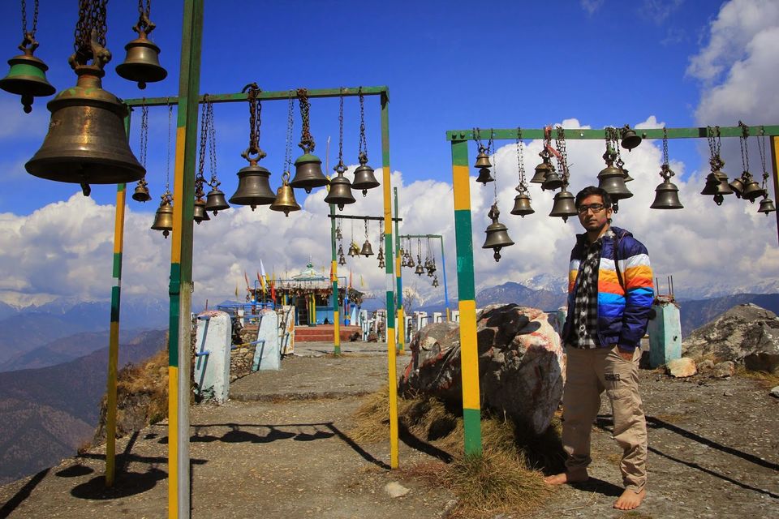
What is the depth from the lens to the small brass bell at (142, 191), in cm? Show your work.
Edges: (141, 179), (141, 202)
Actual size across the view ≈ 28.2 cm
Apparent size = 202 - 179 = 23 px
Focal length ≈ 560 px
Distance from the camera = focal length · actual size / apparent size = 560 · 28.2 / 23 = 686.6 cm
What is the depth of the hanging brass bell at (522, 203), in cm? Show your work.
Edges: (510, 211), (534, 211)
Actual size across the view ≈ 29.9 cm
Apparent size = 534 - 510 = 24 px
Distance from the camera = focal length · actual size / apparent size = 560 · 29.9 / 24 = 697.7 cm
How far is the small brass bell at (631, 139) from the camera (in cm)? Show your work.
Edges: (621, 128), (639, 144)
Actual size across the view ≈ 25.8 cm
Apparent size = √((639 - 621)² + (144 - 128)²) = 24 px
Distance from the camera = focal length · actual size / apparent size = 560 · 25.8 / 24 = 602.0 cm
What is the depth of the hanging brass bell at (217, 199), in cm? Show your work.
Edges: (213, 187), (224, 209)
Actual size across the view ≈ 29.9 cm
Apparent size = √((224 - 213)² + (209 - 187)²) = 25 px
Distance from the camera = focal length · actual size / apparent size = 560 · 29.9 / 25 = 669.8 cm
